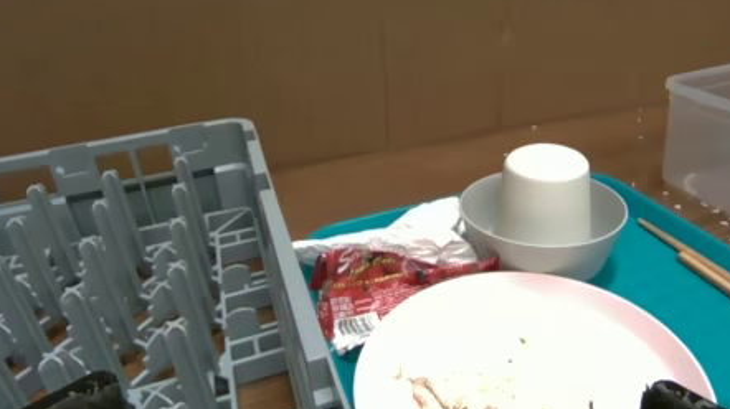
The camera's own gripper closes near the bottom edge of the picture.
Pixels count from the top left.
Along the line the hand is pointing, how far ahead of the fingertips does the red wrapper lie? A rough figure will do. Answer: 9 inches.
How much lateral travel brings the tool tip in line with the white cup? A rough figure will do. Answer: Right by 4 inches.
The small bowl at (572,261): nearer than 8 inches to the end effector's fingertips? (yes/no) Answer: No.
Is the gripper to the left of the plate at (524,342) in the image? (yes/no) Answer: Yes.
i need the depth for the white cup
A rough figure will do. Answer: 14 inches.
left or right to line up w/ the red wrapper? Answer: Left.
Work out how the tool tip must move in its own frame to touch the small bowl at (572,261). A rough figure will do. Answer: Right by 5 inches; down by 4 inches; forward by 9 inches.
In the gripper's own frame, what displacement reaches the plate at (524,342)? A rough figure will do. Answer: Right by 3 inches; down by 6 inches; forward by 7 inches.
